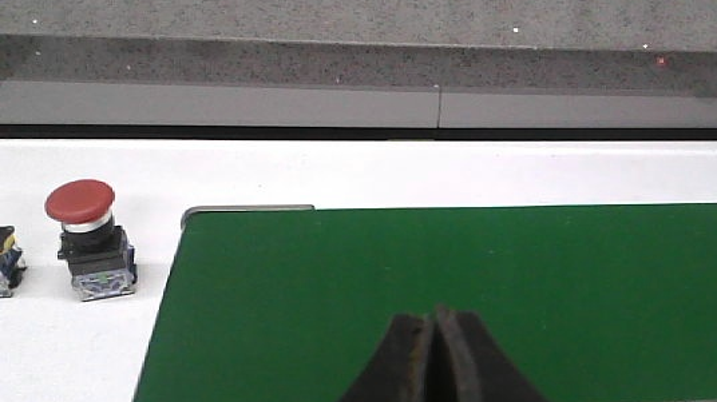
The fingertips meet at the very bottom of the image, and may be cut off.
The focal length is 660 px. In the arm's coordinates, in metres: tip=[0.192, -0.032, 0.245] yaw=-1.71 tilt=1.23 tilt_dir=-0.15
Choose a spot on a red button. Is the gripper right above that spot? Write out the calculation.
Red button: pixel (84, 201)
Going straight down, the gripper lands: below the picture
Gap right in the picture: about -0.197 m
Gap up in the picture: about 0.243 m
Picture right, in the arm's axes = (cos(yaw), sin(yaw)) = (cos(-1.71), sin(-1.71)) = (-0.139, -0.990)
Picture up, in the arm's axes = (-sin(yaw), cos(yaw)) = (0.990, -0.139)
Move = gap right * picture right + gap up * picture up = -0.197 * (-0.139, -0.990) + 0.243 * (0.990, -0.139) = (0.268, 0.161) m
New position = tip + move = (0.192, -0.032) + (0.268, 0.161) = (0.460, 0.129) m
Length of the move = sqrt(0.268^2 + 0.161^2) = 0.313 m
Lined up (within 0.02 m)? 0.313 >= 0.02, so no
